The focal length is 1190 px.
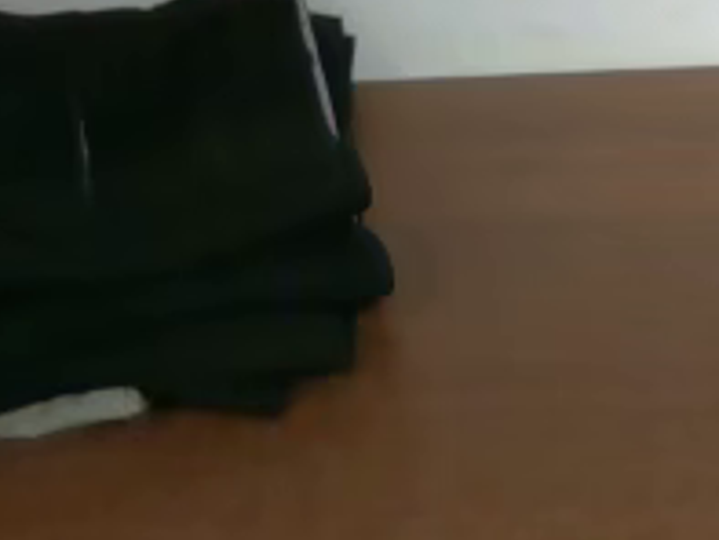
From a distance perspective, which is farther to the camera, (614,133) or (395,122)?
(395,122)

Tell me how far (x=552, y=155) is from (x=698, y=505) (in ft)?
0.774

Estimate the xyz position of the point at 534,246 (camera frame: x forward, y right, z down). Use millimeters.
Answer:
(478, 72, -10)

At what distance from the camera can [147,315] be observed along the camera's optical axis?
1.385 ft

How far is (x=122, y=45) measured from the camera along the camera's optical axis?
1.927ft

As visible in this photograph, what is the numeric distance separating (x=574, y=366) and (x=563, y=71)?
258mm

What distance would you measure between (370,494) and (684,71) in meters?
0.329

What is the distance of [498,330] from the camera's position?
1.420 feet

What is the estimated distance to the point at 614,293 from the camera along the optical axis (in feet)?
1.437

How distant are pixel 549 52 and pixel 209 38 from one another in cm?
17.3

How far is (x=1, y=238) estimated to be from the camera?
1.444 feet

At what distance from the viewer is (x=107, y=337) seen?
0.421 m

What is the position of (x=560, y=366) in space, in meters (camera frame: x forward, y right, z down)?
(0.407, 0.070, 0.033)

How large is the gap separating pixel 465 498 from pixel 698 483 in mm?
71

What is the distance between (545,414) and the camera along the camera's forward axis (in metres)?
0.388

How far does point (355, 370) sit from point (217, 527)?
0.259 feet

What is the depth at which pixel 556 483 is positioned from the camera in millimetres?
360

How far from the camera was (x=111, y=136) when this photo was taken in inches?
20.06

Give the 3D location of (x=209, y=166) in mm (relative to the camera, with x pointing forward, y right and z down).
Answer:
(473, -54, -40)
